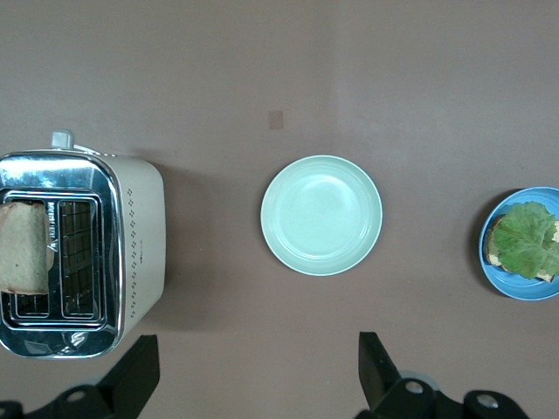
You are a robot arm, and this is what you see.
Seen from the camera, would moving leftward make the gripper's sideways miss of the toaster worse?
no
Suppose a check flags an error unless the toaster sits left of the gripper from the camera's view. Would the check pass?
yes
